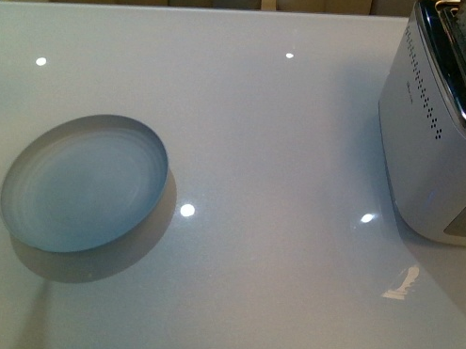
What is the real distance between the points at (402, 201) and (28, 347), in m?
0.419
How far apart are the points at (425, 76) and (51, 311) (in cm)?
46.4
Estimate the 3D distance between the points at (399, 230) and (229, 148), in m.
0.245
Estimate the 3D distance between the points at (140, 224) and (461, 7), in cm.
41.3
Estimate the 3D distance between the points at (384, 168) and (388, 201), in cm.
4.7
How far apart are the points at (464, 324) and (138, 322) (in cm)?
34.2
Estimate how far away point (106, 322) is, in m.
0.384
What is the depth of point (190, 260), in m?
0.431
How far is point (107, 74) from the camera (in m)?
0.643
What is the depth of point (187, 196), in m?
0.470
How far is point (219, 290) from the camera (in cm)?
40.6
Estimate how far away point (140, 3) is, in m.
0.948
